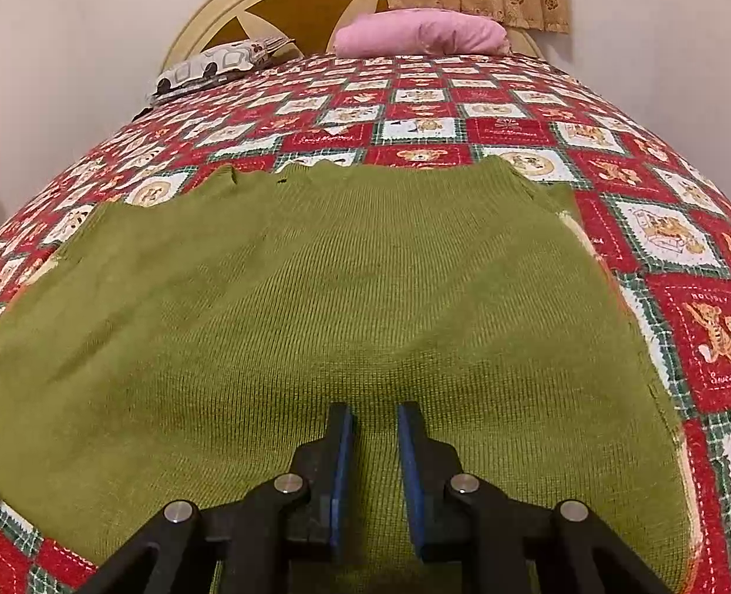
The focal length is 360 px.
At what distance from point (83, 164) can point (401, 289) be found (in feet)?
3.395

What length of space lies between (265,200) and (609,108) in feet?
2.108

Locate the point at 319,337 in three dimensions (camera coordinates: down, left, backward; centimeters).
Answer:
(1.4, 1.6, -12.7)

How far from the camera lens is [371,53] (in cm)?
88.7

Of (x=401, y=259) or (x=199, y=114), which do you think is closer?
(x=401, y=259)

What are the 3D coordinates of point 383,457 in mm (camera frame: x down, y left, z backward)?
(47, -5, -99)

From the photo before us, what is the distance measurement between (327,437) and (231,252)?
0.119 m

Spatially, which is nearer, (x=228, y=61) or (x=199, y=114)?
(x=199, y=114)

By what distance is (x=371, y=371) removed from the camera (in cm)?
11.5

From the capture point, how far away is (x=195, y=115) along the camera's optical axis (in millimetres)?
698

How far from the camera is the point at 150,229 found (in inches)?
9.32

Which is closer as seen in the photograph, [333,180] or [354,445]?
[354,445]

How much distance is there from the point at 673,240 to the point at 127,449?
322 mm

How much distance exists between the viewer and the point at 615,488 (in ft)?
0.248

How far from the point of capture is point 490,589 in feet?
0.134

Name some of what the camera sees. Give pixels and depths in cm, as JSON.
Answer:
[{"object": "pink pillow", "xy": [421, 34], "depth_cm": 82.9}, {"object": "patterned pillow", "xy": [215, 64], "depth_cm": 105.7}, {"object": "sweater", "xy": [309, 293], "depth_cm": 14.5}]

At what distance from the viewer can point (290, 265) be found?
159 mm

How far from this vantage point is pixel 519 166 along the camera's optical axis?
26.5 centimetres
